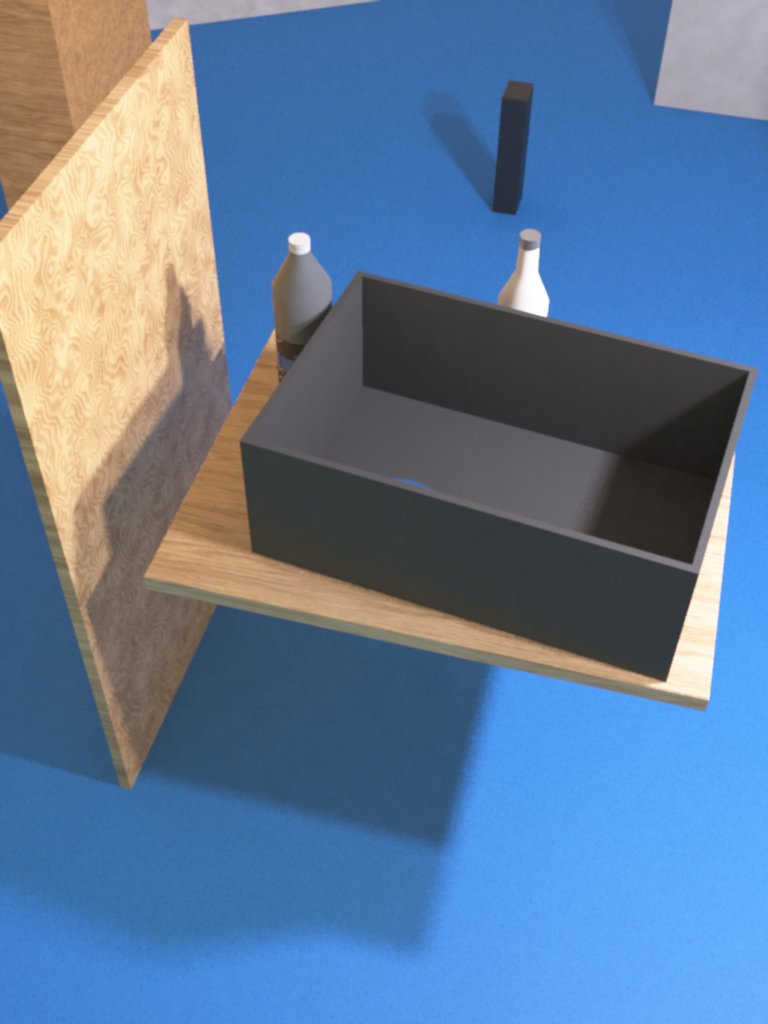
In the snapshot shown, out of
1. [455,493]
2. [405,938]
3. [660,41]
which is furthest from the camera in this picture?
[660,41]

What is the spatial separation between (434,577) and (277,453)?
0.874 ft

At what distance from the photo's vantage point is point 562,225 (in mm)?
3384

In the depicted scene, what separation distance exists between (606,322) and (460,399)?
1.288 metres

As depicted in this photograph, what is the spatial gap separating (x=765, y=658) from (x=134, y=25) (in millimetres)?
1997

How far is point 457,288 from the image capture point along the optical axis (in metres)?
3.184

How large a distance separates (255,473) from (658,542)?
0.590 meters

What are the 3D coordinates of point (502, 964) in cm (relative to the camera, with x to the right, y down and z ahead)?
(19.1, 72.9, 196.1)

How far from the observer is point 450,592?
163.0cm

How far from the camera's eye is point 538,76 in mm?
3962

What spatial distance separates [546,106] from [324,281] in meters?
2.344

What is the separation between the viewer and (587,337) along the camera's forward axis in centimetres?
174.3

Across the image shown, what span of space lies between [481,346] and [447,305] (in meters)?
0.083

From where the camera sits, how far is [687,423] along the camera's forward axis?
1783 millimetres

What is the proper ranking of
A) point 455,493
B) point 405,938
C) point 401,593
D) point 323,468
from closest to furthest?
point 323,468 < point 401,593 < point 455,493 < point 405,938

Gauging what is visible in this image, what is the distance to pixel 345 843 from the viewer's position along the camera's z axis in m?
2.104

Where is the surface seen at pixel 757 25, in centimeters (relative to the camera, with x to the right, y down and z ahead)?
(109.7, -142.9, 357.8)

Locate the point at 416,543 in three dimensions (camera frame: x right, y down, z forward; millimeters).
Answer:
(42, 41, 1586)

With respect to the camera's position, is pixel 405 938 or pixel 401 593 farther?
pixel 405 938

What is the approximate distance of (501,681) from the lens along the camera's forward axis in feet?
7.667

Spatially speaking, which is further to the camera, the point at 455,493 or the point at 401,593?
the point at 455,493

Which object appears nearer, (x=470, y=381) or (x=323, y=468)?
(x=323, y=468)

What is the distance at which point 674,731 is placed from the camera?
2263 millimetres
